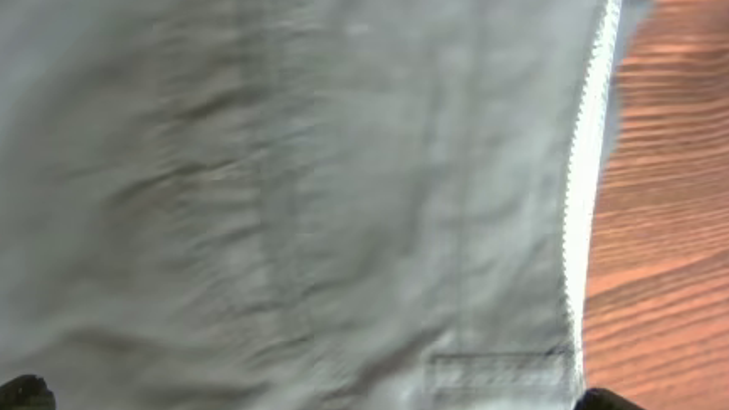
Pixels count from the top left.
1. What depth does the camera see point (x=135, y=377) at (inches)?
The depth is 8.5 inches.
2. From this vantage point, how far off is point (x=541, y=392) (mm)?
Approximately 267 millimetres.
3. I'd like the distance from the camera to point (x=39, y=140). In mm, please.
Close to 170 millimetres.
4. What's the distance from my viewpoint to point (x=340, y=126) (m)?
About 0.192 metres from the camera.
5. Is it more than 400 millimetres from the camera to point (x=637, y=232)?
Nope.
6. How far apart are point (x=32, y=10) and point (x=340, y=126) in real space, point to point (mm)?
Roughly 103 millimetres.
